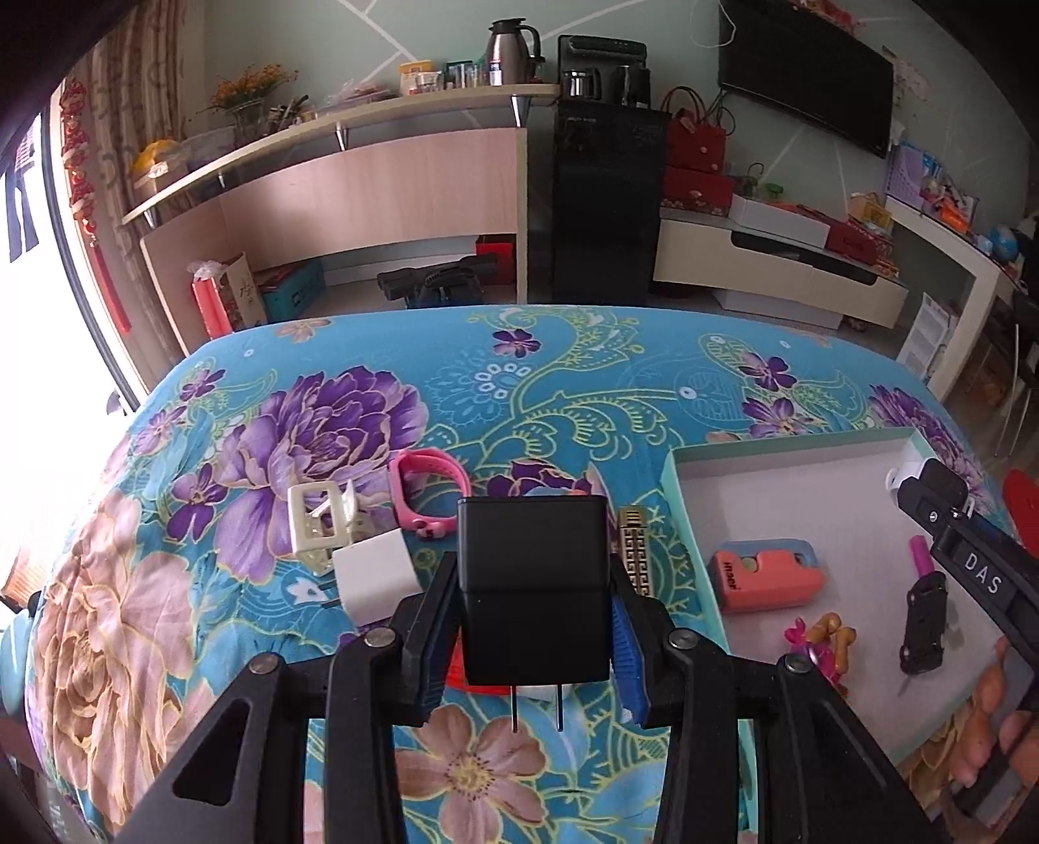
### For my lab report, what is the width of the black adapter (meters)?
Approximately 0.038 metres.

